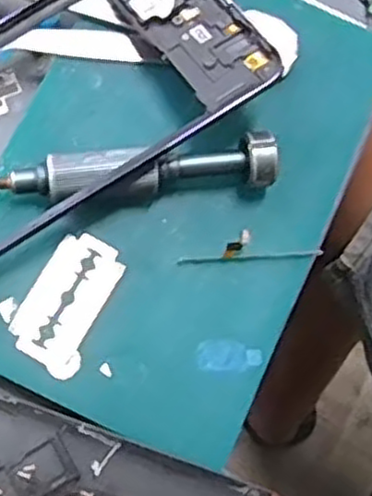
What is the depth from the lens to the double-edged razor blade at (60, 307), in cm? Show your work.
Edge pixels: (97, 239), (35, 361)
Physical span parallel to the image plane ≈ 4.3 cm
Span in the image = √((97 - 35)² + (361 - 239)²) = 137 px
Focal length ≈ 730 px
Depth = focal length · physical span / span in the image = 730 · 4.3 / 137 = 22.9 cm
